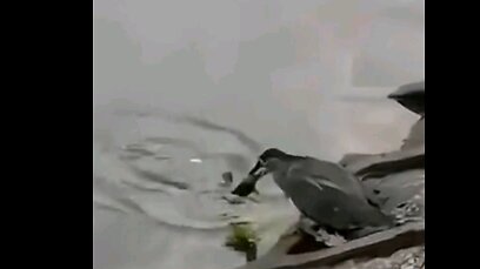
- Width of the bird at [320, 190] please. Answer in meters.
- I'd estimate 0.137m.
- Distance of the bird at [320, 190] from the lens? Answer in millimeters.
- The bird at [320, 190] sits about 3148mm away.
